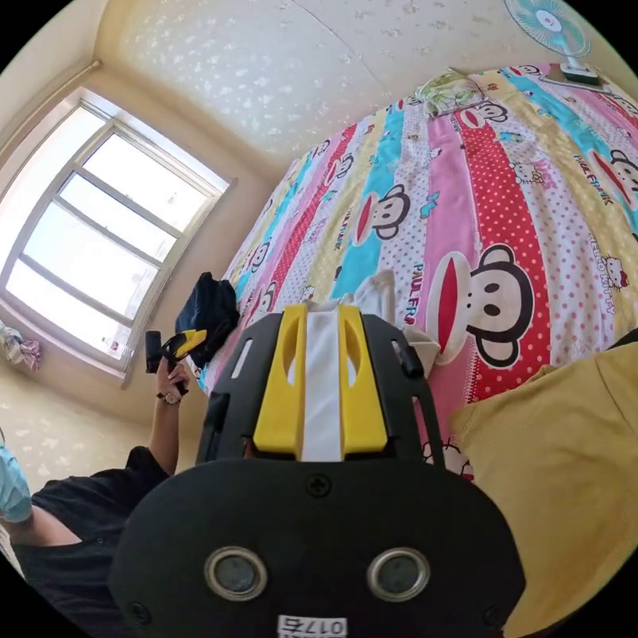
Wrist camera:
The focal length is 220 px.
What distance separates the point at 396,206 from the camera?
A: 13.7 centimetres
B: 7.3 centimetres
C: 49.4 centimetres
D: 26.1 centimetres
C

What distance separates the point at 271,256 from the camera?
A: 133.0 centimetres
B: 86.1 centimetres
B

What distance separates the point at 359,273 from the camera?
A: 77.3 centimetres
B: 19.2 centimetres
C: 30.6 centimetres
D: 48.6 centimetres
D

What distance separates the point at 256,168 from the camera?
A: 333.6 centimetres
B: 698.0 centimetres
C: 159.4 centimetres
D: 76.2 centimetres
C

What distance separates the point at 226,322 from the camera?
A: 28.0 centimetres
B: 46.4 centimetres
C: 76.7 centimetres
C

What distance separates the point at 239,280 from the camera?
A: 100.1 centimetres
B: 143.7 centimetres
A

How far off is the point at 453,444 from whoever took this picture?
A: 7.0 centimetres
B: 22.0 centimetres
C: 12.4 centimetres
B

